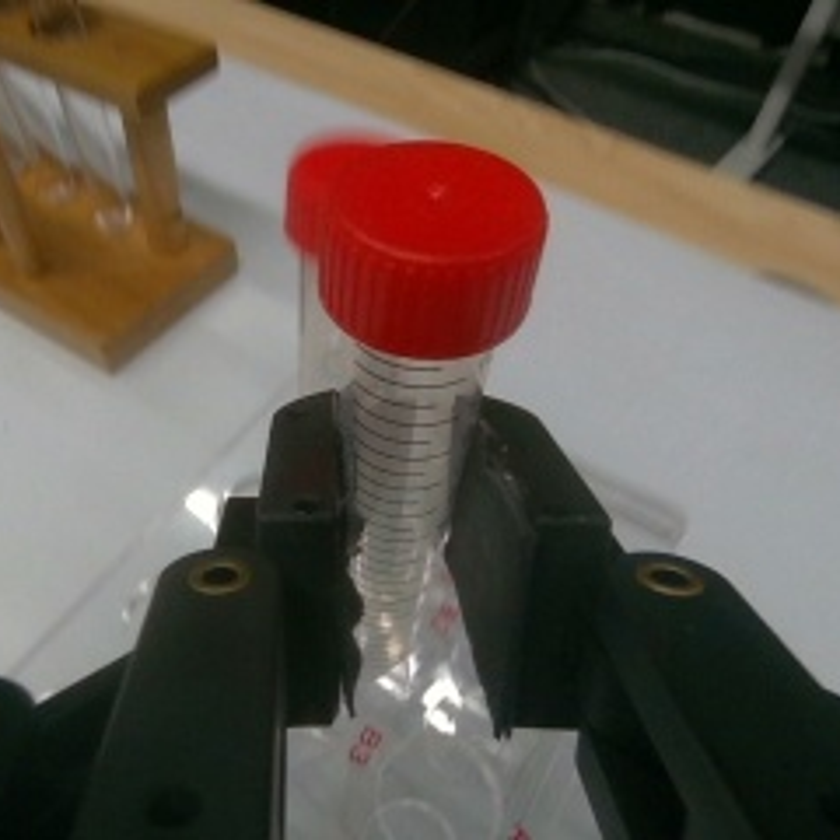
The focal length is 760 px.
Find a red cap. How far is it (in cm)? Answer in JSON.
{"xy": [435, 229], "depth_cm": 5.6}
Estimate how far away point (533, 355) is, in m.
0.26
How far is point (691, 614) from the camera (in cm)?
6.5
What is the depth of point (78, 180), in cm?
29.7
